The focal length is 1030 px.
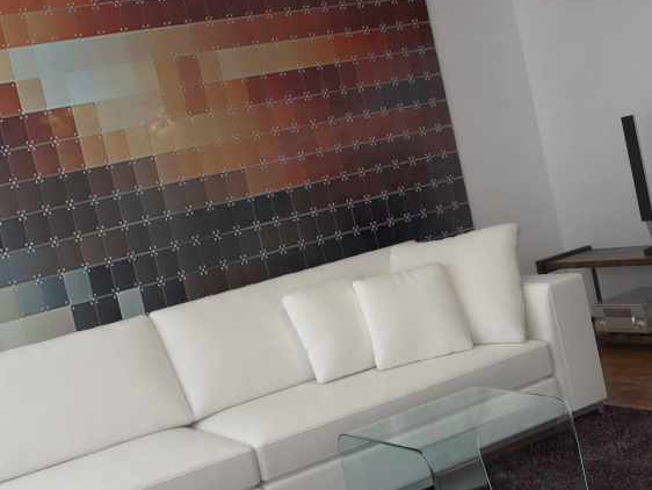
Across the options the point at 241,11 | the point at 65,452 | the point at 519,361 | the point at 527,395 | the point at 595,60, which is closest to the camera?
the point at 527,395

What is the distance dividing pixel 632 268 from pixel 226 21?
8.21 ft

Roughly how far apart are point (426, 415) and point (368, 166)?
7.10 ft

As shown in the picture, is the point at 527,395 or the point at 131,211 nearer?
the point at 527,395

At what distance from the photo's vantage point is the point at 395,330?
402 centimetres

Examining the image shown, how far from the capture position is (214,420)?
3.88 m

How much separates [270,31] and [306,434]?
2.35m

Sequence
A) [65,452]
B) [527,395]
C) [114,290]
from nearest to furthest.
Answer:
[527,395] < [65,452] < [114,290]

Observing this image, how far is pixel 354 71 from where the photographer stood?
17.5 ft

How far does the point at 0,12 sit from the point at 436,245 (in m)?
2.15

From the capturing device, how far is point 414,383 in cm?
377

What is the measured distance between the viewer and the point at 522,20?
582 centimetres

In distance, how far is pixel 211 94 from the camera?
16.3 feet

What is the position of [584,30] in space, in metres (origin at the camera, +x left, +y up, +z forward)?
(-1.37, 1.13, 5.42)

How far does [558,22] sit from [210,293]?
2.41 m

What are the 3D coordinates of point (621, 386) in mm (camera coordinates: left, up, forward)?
(-1327, -633, 4586)

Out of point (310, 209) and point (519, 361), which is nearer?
point (519, 361)

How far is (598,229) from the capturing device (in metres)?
5.66

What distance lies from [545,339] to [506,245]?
1.40 feet

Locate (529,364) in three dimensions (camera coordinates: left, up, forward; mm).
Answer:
(-792, -462, 3978)

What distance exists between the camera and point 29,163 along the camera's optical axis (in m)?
4.54

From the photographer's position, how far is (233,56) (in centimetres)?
502

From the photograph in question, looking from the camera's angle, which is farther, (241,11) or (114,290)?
(241,11)
